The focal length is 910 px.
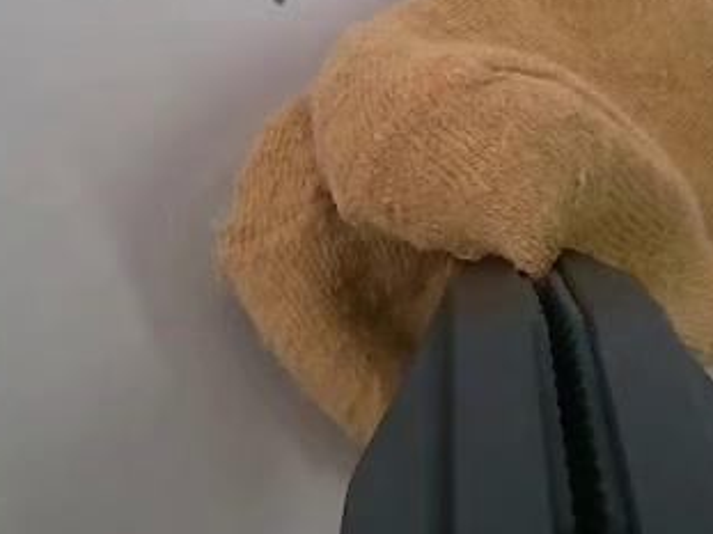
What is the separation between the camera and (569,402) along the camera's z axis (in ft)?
0.247

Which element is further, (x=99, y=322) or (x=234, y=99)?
(x=234, y=99)

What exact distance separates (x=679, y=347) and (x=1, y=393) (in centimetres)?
7.6

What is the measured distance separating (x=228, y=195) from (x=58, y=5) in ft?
0.133

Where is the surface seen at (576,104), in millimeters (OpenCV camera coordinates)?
(25, -18, 99)

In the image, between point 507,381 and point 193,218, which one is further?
point 193,218

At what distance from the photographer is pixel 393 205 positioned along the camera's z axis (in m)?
0.104

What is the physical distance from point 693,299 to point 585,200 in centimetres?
2.5

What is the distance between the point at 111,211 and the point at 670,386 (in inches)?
3.26

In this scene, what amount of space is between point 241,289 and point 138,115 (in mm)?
35

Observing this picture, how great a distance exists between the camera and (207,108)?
146 millimetres

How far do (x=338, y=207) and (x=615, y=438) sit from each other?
0.179ft

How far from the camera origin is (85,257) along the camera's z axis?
123 mm

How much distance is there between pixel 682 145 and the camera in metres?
0.173

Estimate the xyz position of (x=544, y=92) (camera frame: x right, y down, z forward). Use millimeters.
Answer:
(21, -19, 99)

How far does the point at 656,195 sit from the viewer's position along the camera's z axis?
0.340ft

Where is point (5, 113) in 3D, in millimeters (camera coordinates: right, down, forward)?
(-48, -21, 129)

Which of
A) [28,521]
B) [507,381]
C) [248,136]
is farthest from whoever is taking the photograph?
[248,136]

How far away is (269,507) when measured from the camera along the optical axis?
0.116 m

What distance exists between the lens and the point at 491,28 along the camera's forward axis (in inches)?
6.74

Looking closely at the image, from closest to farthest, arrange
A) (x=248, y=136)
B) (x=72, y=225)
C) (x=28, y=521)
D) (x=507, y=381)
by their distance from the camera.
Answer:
(x=507, y=381) → (x=28, y=521) → (x=72, y=225) → (x=248, y=136)

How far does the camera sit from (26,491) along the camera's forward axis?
0.346 feet

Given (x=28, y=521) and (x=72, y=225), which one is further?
(x=72, y=225)
